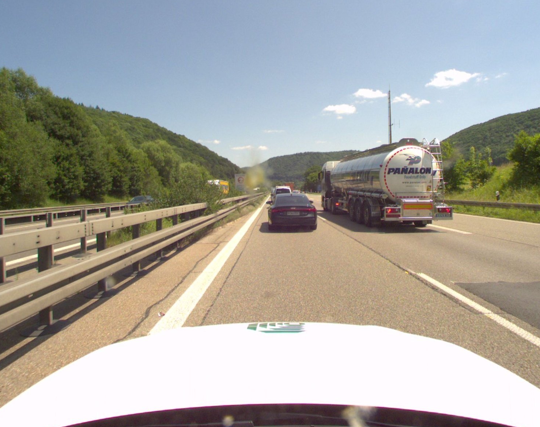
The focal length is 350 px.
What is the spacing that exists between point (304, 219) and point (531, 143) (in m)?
20.7

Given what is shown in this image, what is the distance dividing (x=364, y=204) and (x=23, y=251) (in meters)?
13.1

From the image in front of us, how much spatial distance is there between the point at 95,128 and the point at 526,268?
182ft

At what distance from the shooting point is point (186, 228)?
9158 millimetres

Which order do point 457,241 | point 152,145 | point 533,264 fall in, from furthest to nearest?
point 152,145 → point 457,241 → point 533,264

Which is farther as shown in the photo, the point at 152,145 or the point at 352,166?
the point at 152,145

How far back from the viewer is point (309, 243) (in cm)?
1037

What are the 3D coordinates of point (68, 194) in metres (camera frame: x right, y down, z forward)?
(-22.90, -2.17, 40.19)

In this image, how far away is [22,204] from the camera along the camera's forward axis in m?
33.9

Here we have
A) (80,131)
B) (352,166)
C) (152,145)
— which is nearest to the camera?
(352,166)

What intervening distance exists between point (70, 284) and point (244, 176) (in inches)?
1469

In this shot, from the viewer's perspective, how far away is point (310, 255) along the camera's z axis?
8421 mm

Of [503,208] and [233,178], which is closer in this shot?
[503,208]

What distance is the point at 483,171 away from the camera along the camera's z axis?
31.7 m

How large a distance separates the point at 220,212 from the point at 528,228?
38.6 ft

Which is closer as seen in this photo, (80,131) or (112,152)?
(80,131)

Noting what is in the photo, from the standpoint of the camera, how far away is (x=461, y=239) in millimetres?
10703

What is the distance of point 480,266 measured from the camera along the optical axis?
22.9ft

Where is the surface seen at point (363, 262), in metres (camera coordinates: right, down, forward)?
(1.96, 1.01, 7.52)

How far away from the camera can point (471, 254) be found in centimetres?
833

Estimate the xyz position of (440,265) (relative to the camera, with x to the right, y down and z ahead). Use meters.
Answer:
(3.39, 1.00, 7.17)

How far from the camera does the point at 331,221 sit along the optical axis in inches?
674

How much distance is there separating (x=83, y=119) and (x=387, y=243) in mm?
47099
